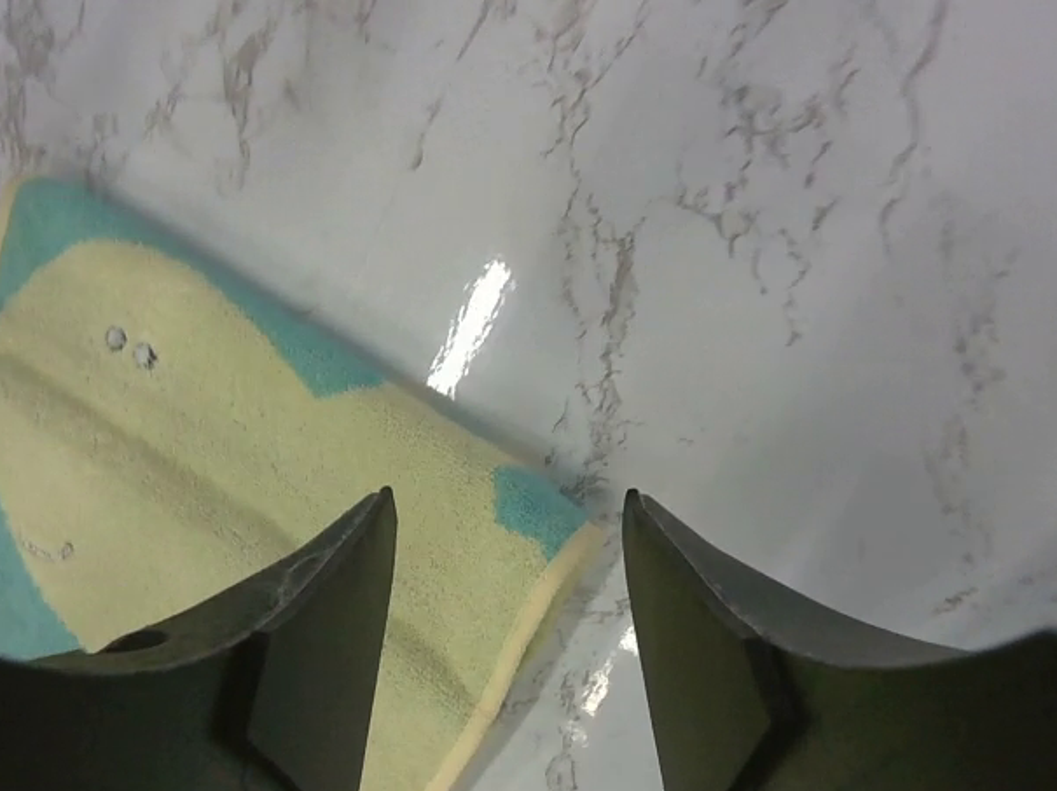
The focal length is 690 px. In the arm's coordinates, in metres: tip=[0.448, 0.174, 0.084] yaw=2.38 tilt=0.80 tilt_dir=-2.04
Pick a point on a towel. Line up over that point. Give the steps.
Towel: pixel (166, 432)
Going straight down, the gripper lands at: (571, 464)
Gap right in the image: about -0.152 m
Gap up in the image: about 0.006 m
Image right, in the arm's axes = (cos(yaw), sin(yaw)) = (cos(2.38), sin(2.38)) = (-0.724, 0.690)
Image up, in the arm's axes = (-sin(yaw), cos(yaw)) = (-0.690, -0.724)
Move = gap right * image right + gap up * image up = -0.152 * (-0.724, 0.690) + 0.006 * (-0.690, -0.724) = (0.106, -0.109) m
Target = tip + move = (0.448, 0.174) + (0.106, -0.109) = (0.554, 0.065) m
Length of the move = sqrt(0.106^2 + (-0.109)^2) = 0.152 m
Already lined up (within 0.02 m)? 0.152 >= 0.02, so no
